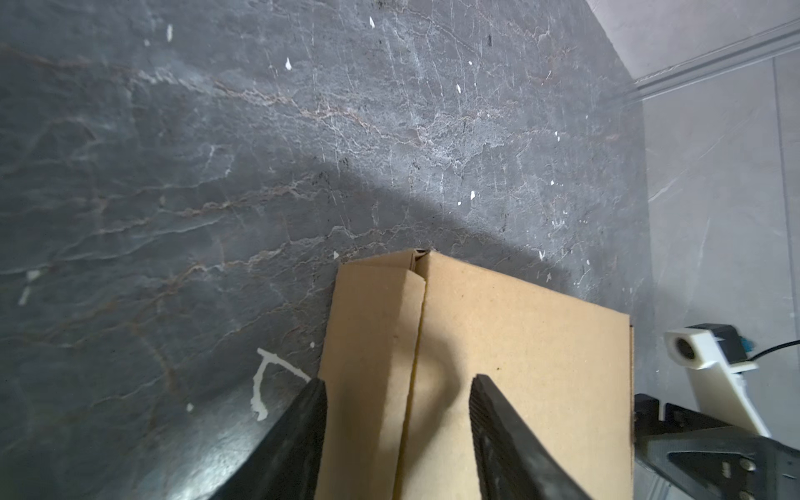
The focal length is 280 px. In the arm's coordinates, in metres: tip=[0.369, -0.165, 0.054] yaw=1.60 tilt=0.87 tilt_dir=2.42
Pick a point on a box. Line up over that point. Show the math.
Box: at (431, 320)
Spot straight below the gripper: (397, 399)
Error right in the image ≈ 0.008 m
Error up in the image ≈ 0.025 m
Image right, in the arm's axes = (cos(yaw), sin(yaw)) = (cos(1.60), sin(1.60)) = (-0.029, 1.000)
Image up, in the arm's axes = (-sin(yaw), cos(yaw)) = (-1.000, -0.029)
Move = error right * image right + error up * image up = 0.008 * (-0.029, 1.000) + 0.025 * (-1.000, -0.029) = (-0.025, 0.007) m
Target = tip + move = (0.369, -0.165) + (-0.025, 0.007) = (0.344, -0.158) m
Length of the move = sqrt((-0.025)^2 + 0.007^2) = 0.026 m
Lined up before moving (within 0.02 m)? 0.026 >= 0.02, so no
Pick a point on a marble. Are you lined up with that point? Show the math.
Marble: at (203, 172)
Spot straight below the gripper: (397, 399)
Error right in the image ≈ -0.055 m
Error up in the image ≈ 0.073 m
Image right, in the arm's axes = (cos(yaw), sin(yaw)) = (cos(1.60), sin(1.60)) = (-0.029, 1.000)
Image up, in the arm's axes = (-sin(yaw), cos(yaw)) = (-1.000, -0.029)
Move = error right * image right + error up * image up = -0.055 * (-0.029, 1.000) + 0.073 * (-1.000, -0.029) = (-0.071, -0.057) m
Target = tip + move = (0.369, -0.165) + (-0.071, -0.057) = (0.298, -0.222) m
Length of the move = sqrt((-0.071)^2 + (-0.057)^2) = 0.091 m
Lined up (within 0.02 m)? 0.091 >= 0.02, so no
